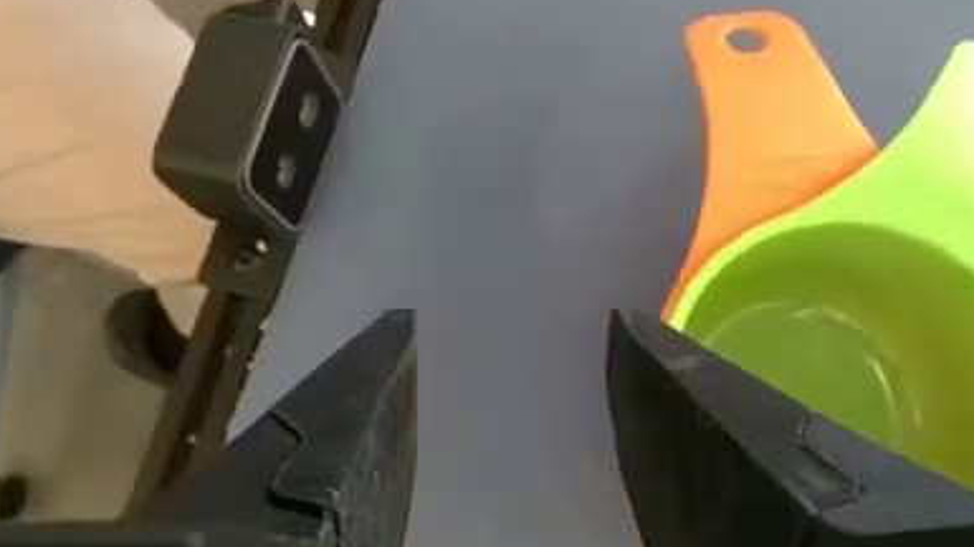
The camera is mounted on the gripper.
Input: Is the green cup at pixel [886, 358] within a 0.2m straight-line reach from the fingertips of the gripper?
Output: Yes
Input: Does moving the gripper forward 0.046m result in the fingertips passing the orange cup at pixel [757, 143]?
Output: No
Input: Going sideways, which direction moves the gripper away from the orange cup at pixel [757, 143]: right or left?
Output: left
